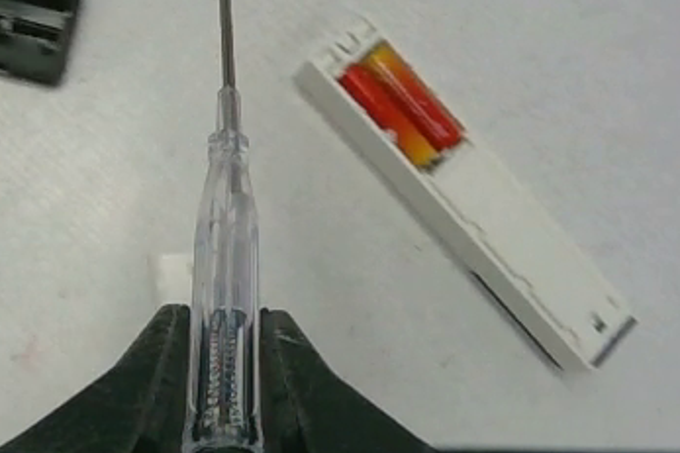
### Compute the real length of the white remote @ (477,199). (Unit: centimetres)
14.8 centimetres

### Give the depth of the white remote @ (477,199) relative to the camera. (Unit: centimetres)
27.0 centimetres

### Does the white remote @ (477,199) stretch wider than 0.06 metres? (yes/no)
no

